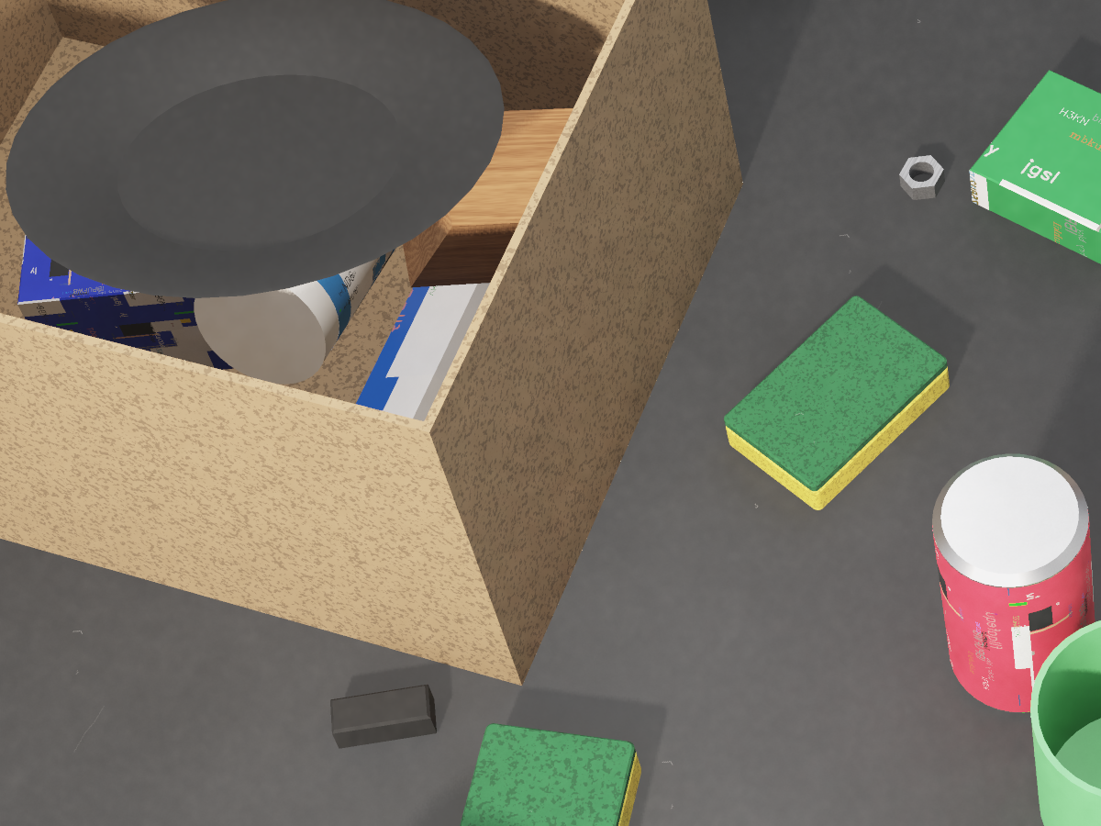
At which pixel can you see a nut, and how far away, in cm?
(922, 168), 163.8 cm

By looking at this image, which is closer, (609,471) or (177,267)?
(177,267)

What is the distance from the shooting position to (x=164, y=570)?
1.57 m

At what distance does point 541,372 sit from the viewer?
4.745ft

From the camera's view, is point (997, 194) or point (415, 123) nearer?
point (415, 123)

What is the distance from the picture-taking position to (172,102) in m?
1.54

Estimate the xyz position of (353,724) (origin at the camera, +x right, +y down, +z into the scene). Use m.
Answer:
(-0.090, 0.143, 1.504)

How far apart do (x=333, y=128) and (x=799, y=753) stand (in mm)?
358

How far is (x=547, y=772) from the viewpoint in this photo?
146.5 centimetres

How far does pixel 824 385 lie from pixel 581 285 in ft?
0.50

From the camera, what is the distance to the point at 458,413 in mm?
1364

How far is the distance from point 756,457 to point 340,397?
215mm

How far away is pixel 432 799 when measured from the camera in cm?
149.6

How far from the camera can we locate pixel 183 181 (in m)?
1.50

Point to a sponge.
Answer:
(837,402)

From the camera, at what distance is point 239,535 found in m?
1.50

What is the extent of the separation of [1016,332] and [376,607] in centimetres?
33.9

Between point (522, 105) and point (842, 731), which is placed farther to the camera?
point (522, 105)

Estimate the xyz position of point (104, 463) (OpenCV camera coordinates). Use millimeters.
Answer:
(-203, 23, 1490)
